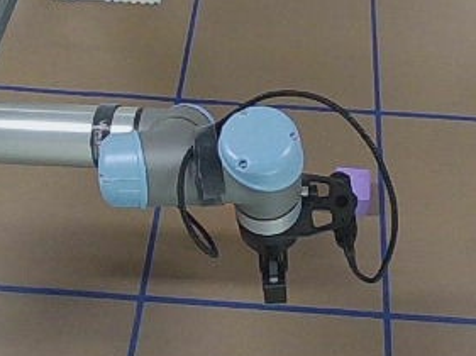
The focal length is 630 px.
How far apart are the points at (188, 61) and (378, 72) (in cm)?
39.5
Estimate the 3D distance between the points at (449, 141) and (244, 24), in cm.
50.1
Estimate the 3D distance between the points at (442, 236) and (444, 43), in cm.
45.7
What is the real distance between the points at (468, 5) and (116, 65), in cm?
78.8
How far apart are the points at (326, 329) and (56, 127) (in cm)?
54.0
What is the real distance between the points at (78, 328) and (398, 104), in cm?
71.9
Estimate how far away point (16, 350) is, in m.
0.972
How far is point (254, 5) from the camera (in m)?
1.399
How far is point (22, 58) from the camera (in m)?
1.305
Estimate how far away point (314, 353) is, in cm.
96.9
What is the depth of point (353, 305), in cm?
101.3
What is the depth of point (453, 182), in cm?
114.6
